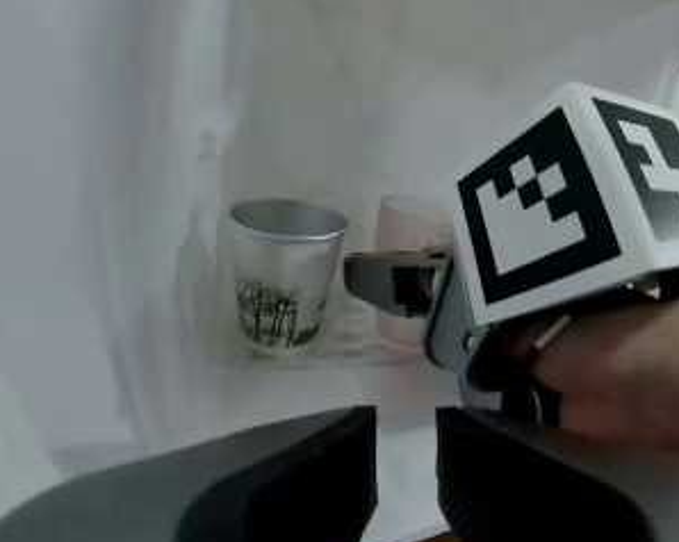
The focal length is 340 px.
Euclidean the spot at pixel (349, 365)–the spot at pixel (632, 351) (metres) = 0.18
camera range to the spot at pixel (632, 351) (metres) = 0.09
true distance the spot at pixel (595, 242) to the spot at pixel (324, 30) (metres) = 0.24
